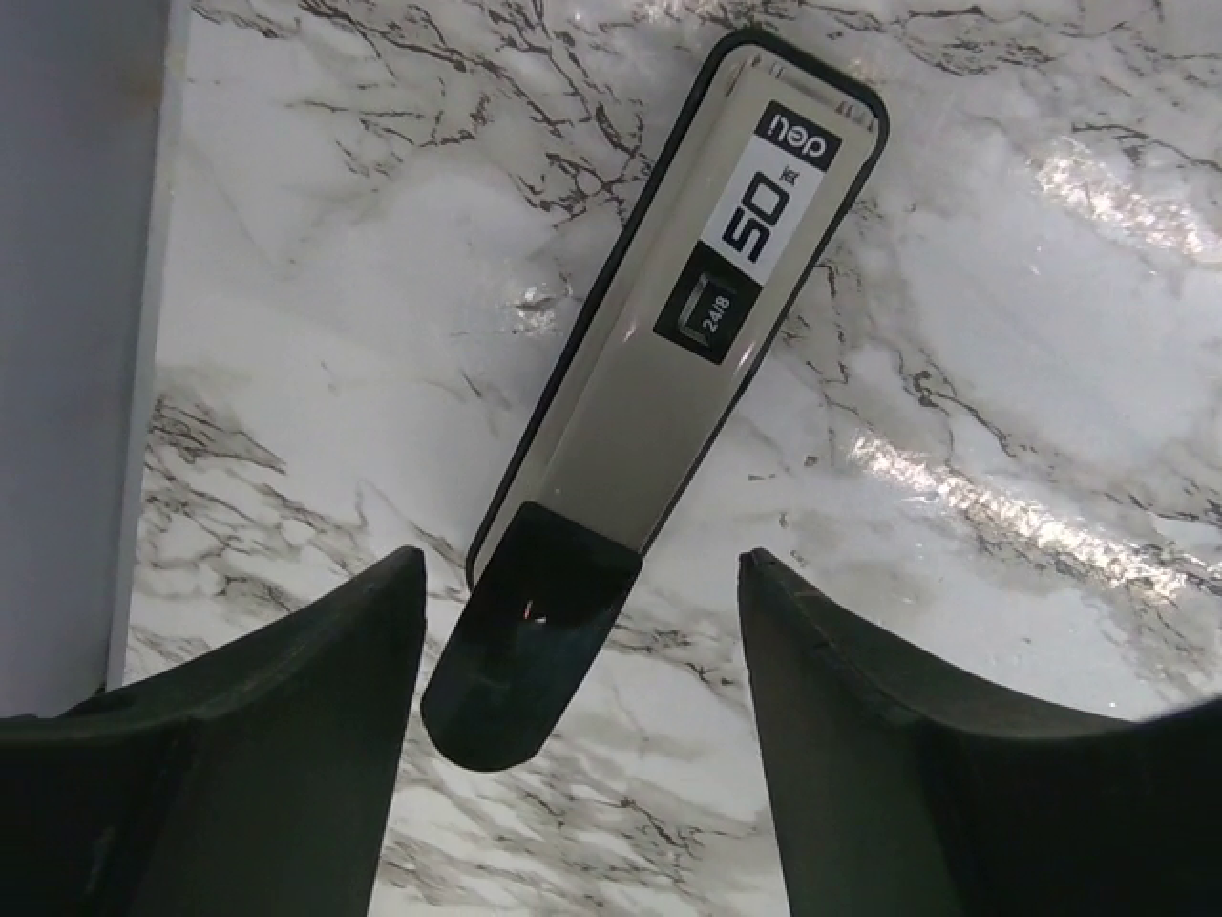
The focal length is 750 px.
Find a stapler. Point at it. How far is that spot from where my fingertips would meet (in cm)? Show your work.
Where the fingertips would meet: at (584, 562), depth ≈ 14.9 cm
Stapler: at (659, 365), depth ≈ 12.7 cm
Forward = object depth − fingertip depth = 12.7 − 14.9 = -2.2 cm
Right of the fingertips ≈ 1.4 cm
Down from the fingertips ≈ -3.6 cm
Distance = √(forward² + right² + down²) = √((-2.2)² + 1.4² + (-3.6)²) = 4.4 cm
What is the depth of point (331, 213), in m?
0.17
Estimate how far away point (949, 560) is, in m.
0.18
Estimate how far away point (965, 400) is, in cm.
16.6
